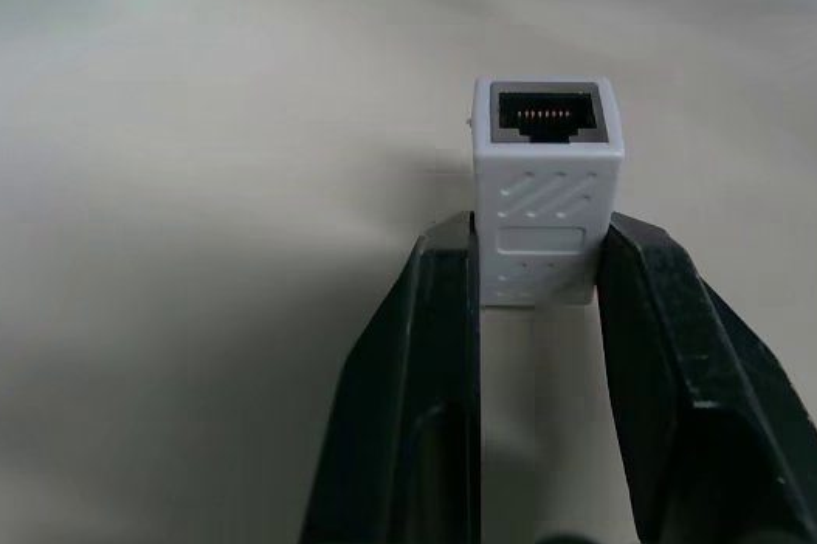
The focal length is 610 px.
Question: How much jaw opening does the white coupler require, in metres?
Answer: 0.019m

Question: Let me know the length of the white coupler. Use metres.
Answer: 0.036m

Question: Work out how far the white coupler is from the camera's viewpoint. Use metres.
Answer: 0.082m

